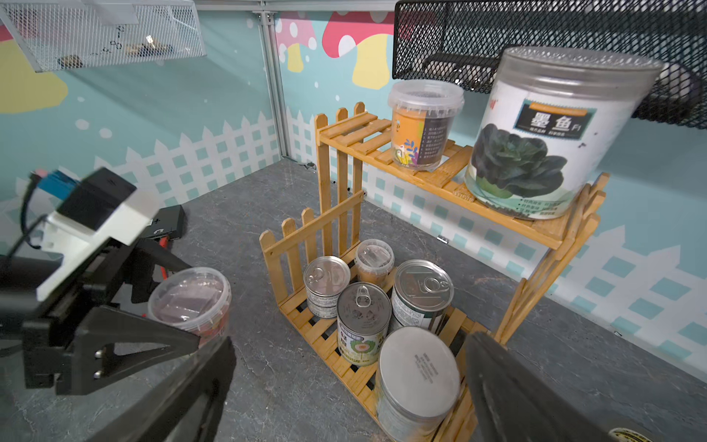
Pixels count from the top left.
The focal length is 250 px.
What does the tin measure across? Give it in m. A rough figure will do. around 0.07m
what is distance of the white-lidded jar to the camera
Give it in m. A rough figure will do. around 0.26m
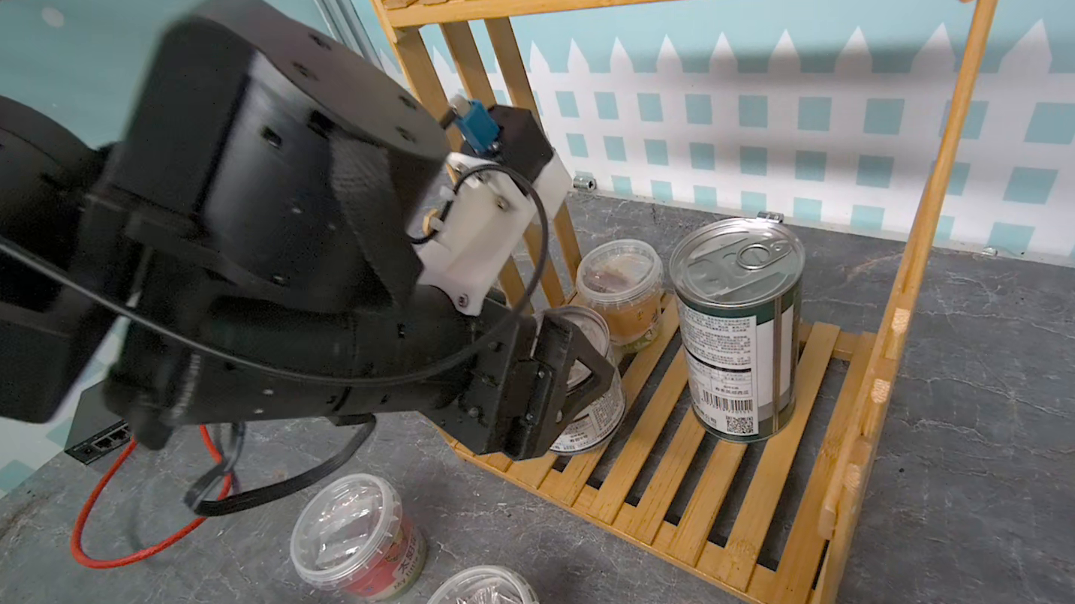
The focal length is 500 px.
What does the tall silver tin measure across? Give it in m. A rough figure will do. around 0.07m
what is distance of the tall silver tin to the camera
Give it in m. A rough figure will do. around 0.29m
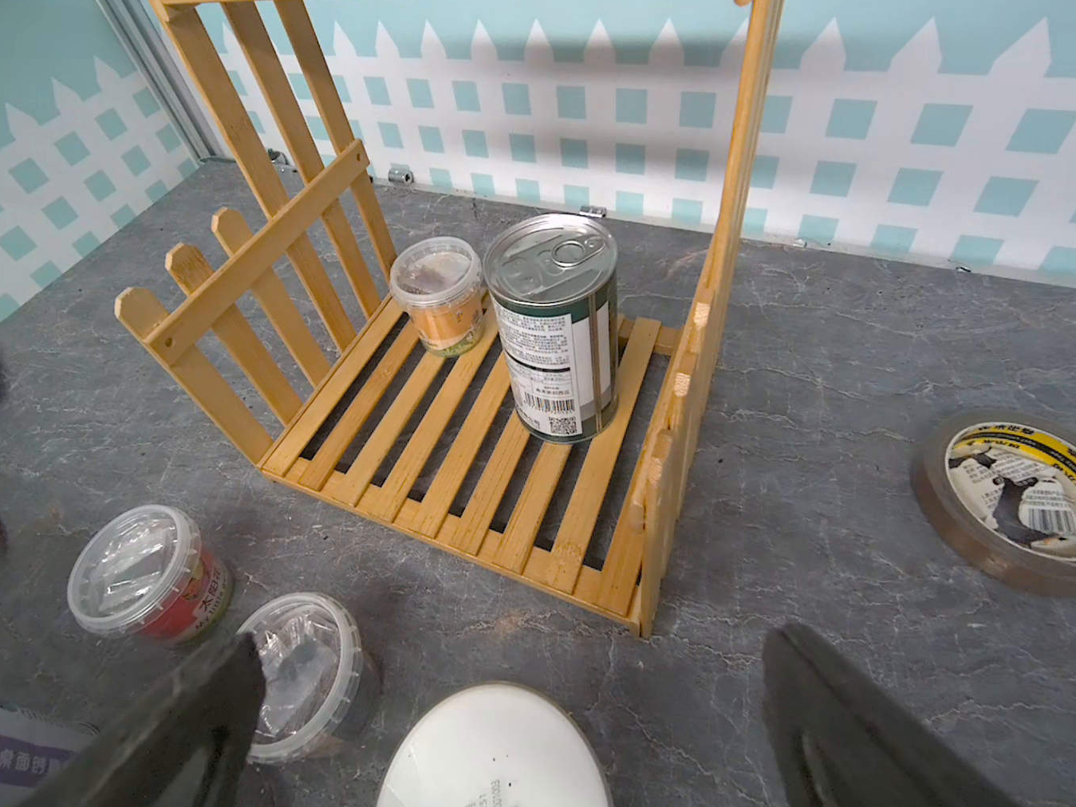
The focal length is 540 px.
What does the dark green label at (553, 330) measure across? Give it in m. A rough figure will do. around 0.07m
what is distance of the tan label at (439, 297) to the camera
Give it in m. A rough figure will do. around 0.39m
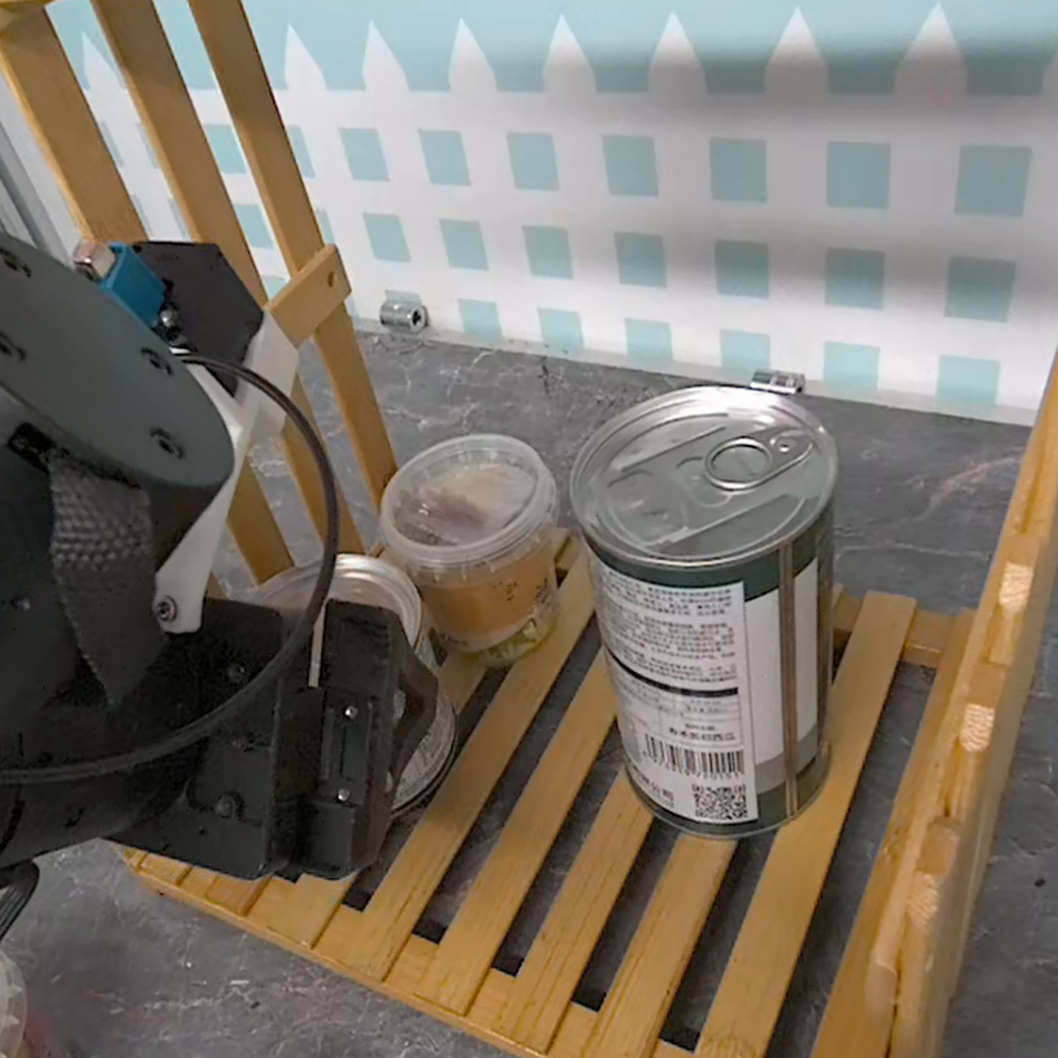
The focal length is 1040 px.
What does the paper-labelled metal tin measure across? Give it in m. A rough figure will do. around 0.07m
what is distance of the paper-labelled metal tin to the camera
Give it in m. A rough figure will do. around 0.30m
